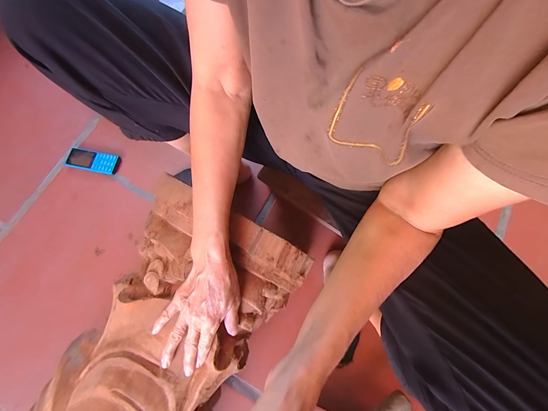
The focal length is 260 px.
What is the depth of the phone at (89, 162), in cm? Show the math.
Edge pixels: (67, 155), (118, 166)
Physical span across the line of sight ≈ 13.1 cm
Apparent span = sqrt((118 - 67)^2 + (166 - 155)^2) = 52 px
Depth = focal length * physical span / apparent span = 260 * 13.1 / 52 = 65.5 cm
